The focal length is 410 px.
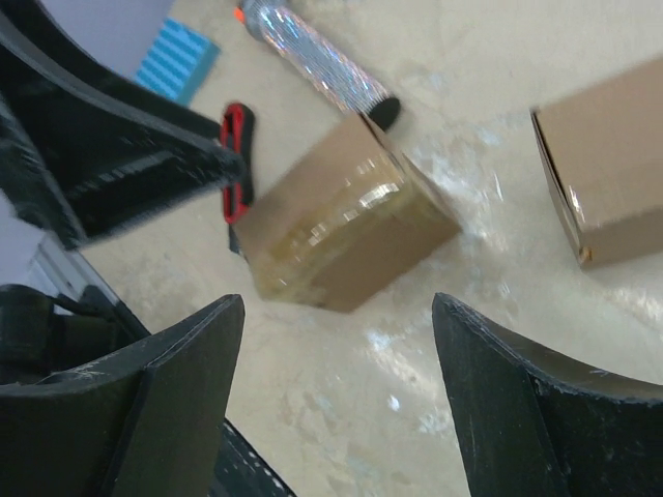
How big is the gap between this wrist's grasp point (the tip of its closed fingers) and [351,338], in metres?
0.178

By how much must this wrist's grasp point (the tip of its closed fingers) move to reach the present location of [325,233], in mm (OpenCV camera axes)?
(-6, -30, 79)

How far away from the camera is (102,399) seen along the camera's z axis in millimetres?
64

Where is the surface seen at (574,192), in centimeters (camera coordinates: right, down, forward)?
(9.6, -2.6, 16.5)

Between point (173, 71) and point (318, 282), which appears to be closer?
point (318, 282)

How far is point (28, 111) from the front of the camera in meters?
0.153

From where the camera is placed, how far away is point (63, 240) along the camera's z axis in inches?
6.61

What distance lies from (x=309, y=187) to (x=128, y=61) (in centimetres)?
56.3

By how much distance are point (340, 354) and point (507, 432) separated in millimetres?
244

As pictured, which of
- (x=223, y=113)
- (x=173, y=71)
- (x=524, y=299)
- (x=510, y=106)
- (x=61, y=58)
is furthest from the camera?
(x=173, y=71)

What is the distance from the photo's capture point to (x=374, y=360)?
30.6 centimetres

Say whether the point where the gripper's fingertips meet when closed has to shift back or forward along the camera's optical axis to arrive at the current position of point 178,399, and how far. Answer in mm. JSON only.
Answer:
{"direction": "back", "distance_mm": 57}

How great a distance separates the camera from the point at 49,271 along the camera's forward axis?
24.26 inches

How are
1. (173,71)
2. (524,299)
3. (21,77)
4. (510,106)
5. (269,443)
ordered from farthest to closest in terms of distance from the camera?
(173,71) → (269,443) → (510,106) → (524,299) → (21,77)

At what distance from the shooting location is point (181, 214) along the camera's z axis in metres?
0.476

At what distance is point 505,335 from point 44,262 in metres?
0.730

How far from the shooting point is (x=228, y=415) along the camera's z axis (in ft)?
1.218

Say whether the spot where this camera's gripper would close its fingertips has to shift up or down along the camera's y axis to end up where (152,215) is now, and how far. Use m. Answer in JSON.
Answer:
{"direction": "up", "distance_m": 0.036}

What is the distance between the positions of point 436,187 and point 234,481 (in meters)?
0.297

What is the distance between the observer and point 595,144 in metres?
0.164

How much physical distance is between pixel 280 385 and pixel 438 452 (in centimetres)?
14.2

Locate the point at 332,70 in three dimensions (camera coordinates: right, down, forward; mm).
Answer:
(-7, -157, 345)

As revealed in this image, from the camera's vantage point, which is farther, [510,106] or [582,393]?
[510,106]

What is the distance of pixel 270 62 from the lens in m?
0.449

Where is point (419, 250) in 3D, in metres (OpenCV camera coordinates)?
(0.055, -0.003, 0.284)

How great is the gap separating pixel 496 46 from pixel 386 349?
9.64 inches

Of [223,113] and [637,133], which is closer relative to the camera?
[637,133]
